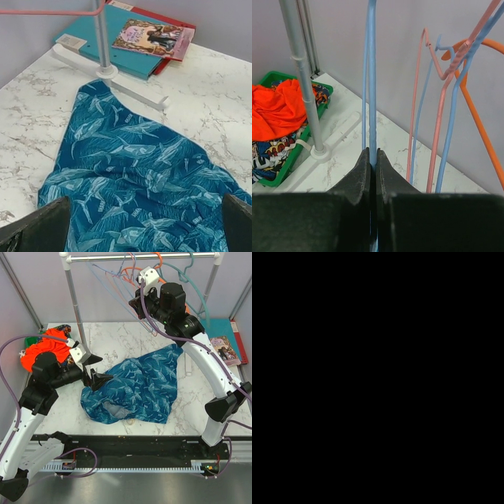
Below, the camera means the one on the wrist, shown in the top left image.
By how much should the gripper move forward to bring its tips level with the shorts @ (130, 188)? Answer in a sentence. Ignoring sideways offset, the shorts @ (130, 188) is ahead of the fingertips along the tool axis by 0.213 m.
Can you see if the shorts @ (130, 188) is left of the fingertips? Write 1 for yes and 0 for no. 1
